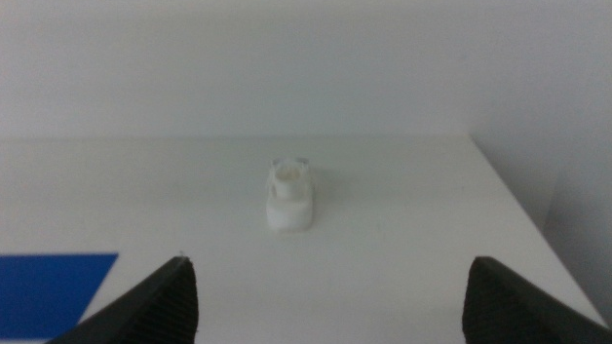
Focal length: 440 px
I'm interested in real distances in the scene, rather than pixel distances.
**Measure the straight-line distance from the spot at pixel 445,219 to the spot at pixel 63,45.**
around 20.5 inches

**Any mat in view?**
yes

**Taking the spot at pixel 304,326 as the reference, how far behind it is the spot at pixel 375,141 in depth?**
around 12.0 inches

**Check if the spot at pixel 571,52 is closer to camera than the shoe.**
no

